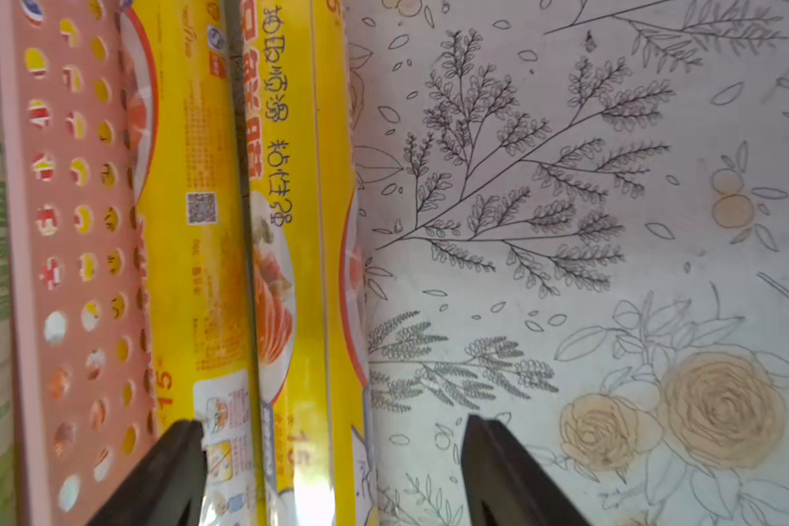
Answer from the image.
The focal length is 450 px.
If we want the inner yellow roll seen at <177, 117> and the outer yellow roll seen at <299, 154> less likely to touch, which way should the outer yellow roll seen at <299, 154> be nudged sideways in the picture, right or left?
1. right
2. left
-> 1
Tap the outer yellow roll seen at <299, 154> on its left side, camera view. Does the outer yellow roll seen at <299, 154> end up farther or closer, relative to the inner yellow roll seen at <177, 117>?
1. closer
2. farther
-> 2
